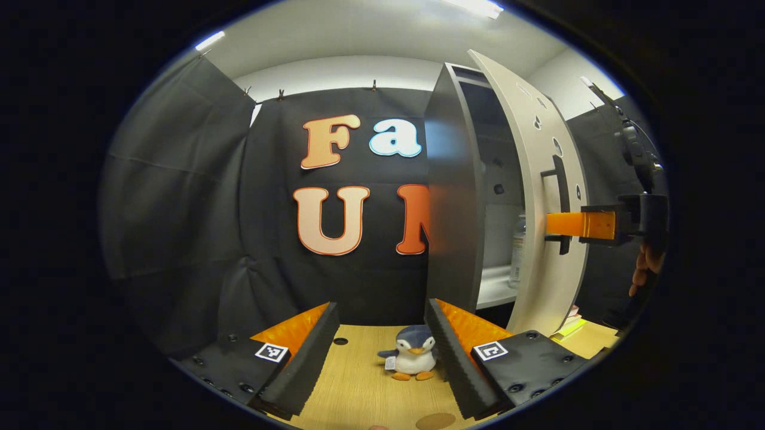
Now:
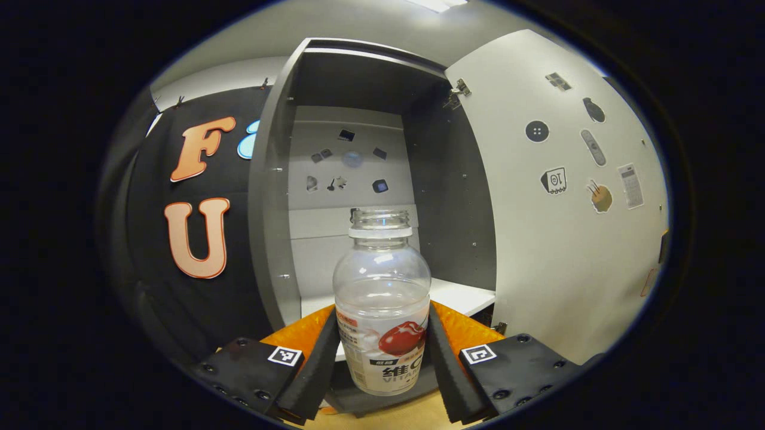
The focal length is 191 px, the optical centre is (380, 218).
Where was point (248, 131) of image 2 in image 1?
[376, 130]
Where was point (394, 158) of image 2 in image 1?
[508, 167]
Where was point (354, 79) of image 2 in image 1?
[482, 102]
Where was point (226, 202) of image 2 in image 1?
[366, 190]
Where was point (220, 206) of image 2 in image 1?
[360, 194]
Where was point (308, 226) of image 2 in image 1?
hidden
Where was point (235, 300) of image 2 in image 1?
[359, 274]
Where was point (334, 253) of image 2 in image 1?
hidden
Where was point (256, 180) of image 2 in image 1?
[481, 189]
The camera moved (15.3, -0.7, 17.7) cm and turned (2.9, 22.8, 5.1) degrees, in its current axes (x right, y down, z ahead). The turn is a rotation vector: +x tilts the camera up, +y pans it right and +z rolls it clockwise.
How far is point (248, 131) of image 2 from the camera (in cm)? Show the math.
Same point in image 1: (376, 130)
Lens distortion: too large to triangulate
Depth by eye ≈ 54.7 cm
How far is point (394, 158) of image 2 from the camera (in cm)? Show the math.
Same point in image 1: (508, 167)
Lens distortion: too large to triangulate
Depth by eye ≈ 55.3 cm
